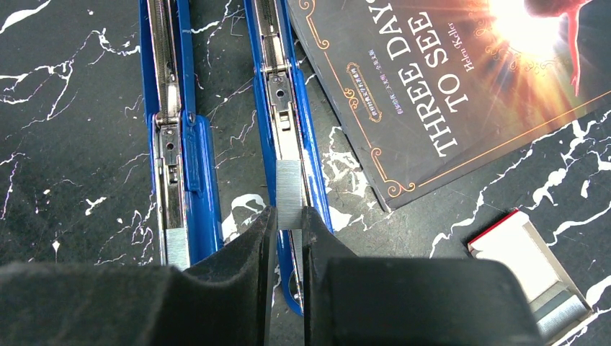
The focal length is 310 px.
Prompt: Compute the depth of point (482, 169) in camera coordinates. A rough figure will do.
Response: 198 mm

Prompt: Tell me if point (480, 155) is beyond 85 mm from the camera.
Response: yes

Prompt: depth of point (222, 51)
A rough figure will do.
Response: 200 mm

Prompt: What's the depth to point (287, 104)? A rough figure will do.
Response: 173 mm

